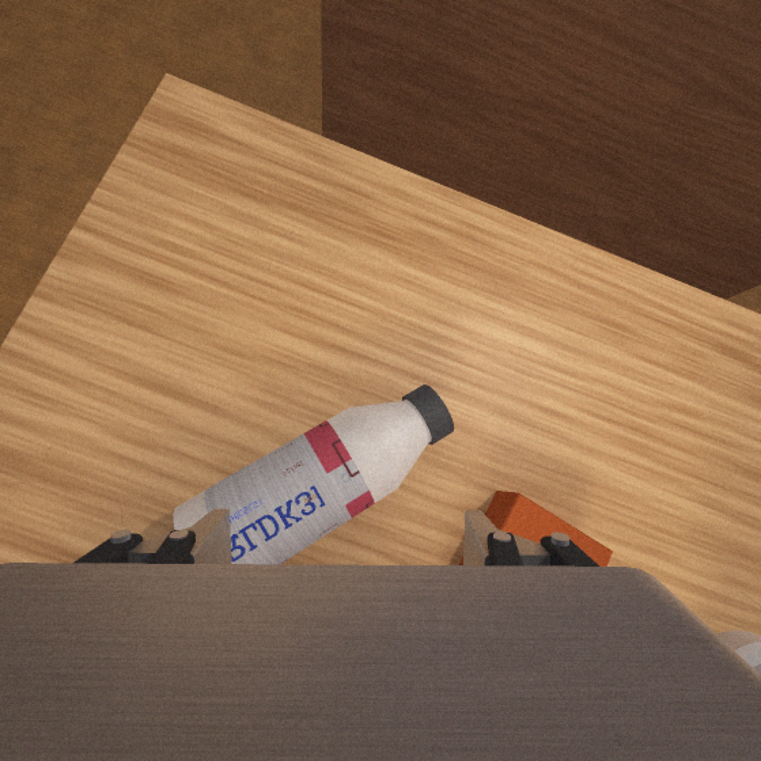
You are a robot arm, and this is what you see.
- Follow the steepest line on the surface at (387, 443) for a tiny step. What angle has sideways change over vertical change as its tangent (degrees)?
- 67°
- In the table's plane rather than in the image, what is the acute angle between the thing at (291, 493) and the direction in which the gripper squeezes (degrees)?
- 32°
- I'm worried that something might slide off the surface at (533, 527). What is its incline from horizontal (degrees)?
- 0°
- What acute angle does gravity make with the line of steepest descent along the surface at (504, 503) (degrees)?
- 0°
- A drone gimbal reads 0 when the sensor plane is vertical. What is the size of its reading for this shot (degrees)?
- 76°
